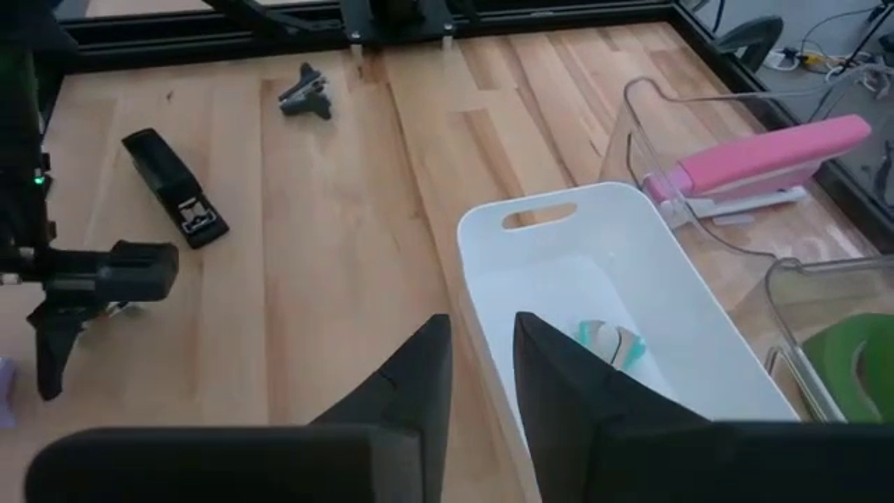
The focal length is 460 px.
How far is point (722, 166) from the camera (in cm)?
36.0
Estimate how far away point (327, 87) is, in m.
0.49
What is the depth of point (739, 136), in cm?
47.8
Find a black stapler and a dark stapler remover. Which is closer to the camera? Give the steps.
Black stapler: pixel (175, 203), depth ≈ 33.8 cm
Dark stapler remover: pixel (305, 90), depth ≈ 44.6 cm
Comparison: 33.8 < 44.6
Closer: black stapler
